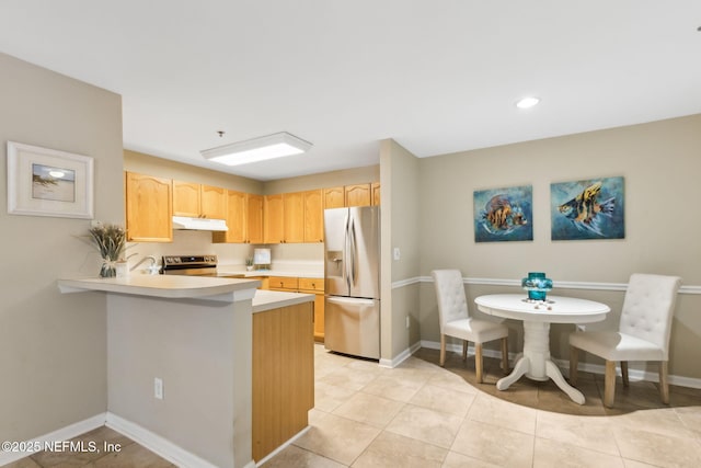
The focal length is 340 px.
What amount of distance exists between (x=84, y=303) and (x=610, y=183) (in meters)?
4.52

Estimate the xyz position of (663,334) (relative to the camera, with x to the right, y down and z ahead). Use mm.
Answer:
(2418, 779, 2600)

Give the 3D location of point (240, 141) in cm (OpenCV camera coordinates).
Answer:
(-117, -97, 356)

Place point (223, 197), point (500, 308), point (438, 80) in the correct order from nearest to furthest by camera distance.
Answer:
point (438, 80) < point (500, 308) < point (223, 197)

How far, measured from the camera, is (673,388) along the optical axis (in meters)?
2.91

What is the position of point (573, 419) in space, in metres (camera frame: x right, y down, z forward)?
(1.60, 1.33, 2.41)

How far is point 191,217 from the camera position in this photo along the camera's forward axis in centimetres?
439

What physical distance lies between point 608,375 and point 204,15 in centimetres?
355

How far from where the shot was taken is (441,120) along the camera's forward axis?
9.88 feet

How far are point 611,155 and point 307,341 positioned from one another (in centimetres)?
333

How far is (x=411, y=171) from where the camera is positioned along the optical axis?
159 inches

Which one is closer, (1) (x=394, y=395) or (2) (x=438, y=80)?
(2) (x=438, y=80)

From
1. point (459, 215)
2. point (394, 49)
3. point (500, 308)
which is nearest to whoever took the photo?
point (394, 49)

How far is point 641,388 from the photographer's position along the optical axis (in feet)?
9.55

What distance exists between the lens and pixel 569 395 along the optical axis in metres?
2.73

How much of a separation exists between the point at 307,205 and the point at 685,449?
4.39 metres

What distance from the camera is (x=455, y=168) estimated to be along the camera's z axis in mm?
4055

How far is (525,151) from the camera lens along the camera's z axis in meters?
3.64

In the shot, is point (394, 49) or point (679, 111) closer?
point (394, 49)

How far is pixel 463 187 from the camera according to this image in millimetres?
3996

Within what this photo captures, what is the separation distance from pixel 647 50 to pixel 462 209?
2229mm

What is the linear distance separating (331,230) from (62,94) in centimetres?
263

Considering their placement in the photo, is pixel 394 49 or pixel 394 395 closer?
pixel 394 49
